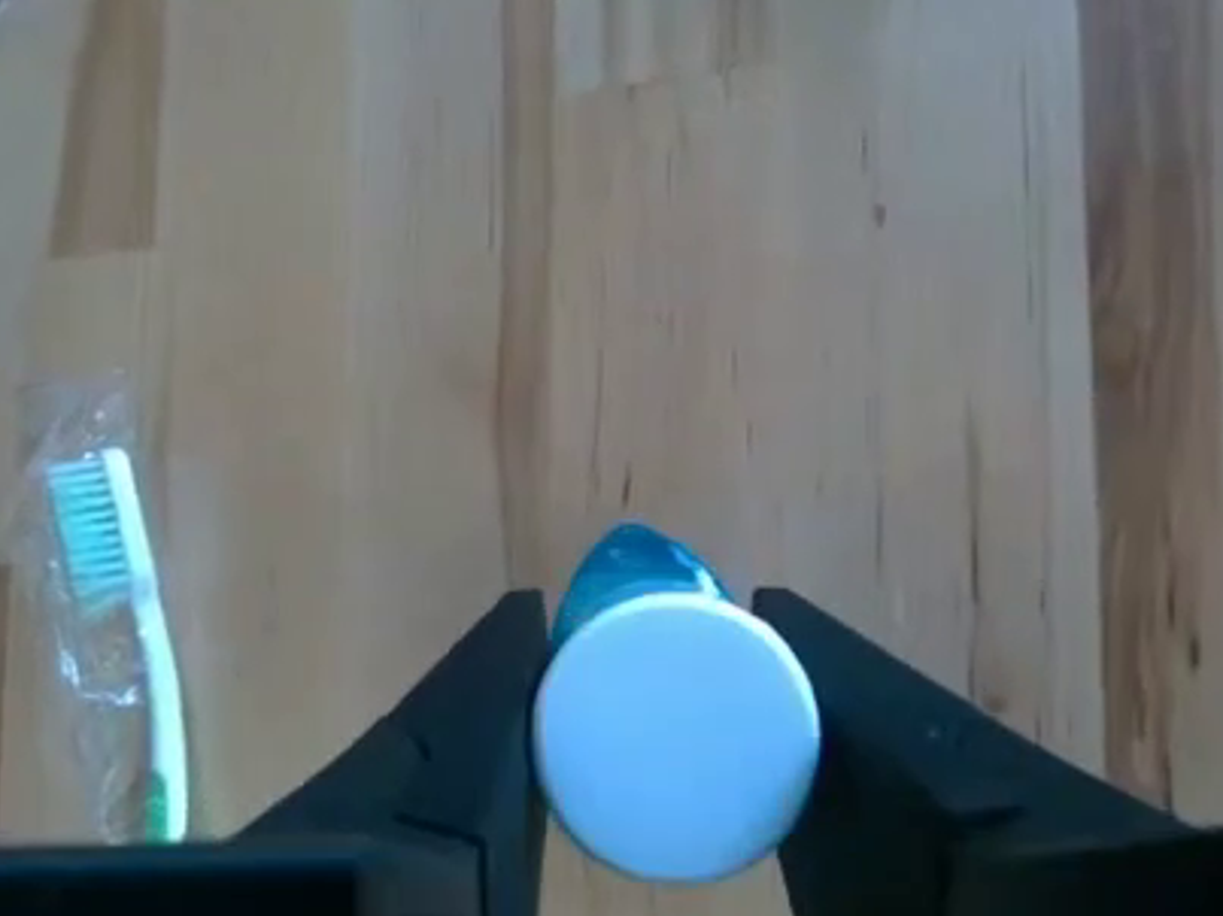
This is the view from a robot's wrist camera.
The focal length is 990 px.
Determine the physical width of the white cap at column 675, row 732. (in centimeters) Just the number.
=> 2.2
